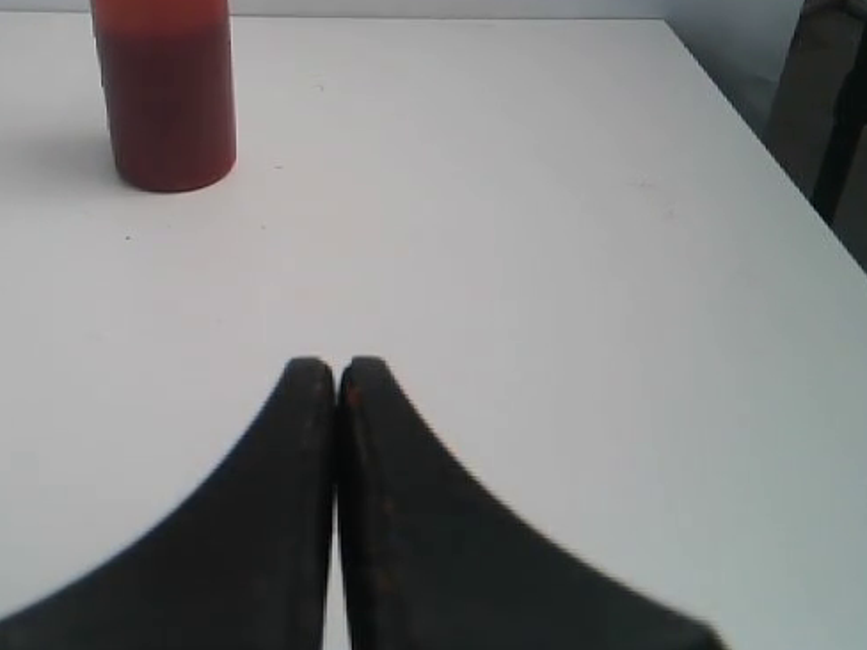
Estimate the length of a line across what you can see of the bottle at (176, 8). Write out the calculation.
Physical span ≈ 6.8 cm
Edges: (92, 20), (226, 1)
Apparent span = √((226 − 92)² + (20 − 1)²) = 135 px
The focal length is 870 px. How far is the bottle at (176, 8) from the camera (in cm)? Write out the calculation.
Depth = focal length × physical span ÷ apparent span = 870 × 6.8 ÷ 135 = 43.8 cm
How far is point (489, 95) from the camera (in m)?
0.59
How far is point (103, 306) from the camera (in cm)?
40.7
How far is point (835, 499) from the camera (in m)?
0.32
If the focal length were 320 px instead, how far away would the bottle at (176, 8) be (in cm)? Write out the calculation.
Depth = focal length × physical span ÷ apparent span = 320 × 6.8 ÷ 135 = 16.1 cm
